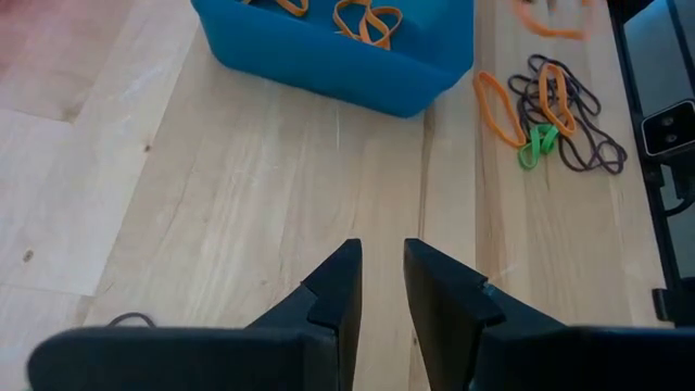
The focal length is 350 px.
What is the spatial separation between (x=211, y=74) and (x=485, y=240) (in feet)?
0.779

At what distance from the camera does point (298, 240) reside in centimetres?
22.9

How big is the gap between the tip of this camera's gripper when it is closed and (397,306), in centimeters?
13.4

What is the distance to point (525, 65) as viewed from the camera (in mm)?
346

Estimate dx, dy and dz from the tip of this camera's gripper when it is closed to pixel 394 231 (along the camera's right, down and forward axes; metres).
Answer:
(0.021, 0.004, 0.139)

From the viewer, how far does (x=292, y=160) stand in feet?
0.812

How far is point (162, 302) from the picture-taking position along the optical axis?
0.647 ft

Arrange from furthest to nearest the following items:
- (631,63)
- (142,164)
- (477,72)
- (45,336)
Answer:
(631,63)
(477,72)
(142,164)
(45,336)

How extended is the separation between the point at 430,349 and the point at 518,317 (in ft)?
0.097

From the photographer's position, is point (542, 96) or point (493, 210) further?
point (542, 96)

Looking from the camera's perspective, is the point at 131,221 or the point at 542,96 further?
the point at 542,96

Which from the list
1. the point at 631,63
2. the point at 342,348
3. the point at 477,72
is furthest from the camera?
the point at 631,63

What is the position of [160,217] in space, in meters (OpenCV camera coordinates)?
(-0.115, 0.011, 0.212)

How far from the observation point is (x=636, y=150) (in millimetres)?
346

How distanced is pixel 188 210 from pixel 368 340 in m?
0.139

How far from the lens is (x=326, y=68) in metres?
0.241

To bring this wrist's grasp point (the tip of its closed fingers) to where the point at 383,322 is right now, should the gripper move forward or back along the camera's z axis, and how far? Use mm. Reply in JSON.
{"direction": "forward", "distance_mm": 116}

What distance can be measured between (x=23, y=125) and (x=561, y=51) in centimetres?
46.3

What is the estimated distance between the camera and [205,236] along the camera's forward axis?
0.215 meters

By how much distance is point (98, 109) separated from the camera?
0.224m

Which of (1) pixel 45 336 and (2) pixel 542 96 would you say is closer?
(1) pixel 45 336

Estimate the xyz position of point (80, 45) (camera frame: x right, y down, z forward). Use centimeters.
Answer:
(-18.3, -10.4, 23.6)

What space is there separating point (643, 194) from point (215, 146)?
37.9 cm

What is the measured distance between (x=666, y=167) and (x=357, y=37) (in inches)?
12.27

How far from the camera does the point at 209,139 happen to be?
237 millimetres

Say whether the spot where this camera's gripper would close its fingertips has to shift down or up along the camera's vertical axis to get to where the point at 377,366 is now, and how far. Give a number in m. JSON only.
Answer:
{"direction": "down", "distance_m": 0.084}

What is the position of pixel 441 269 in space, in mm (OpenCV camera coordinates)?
(21, 16, 82)
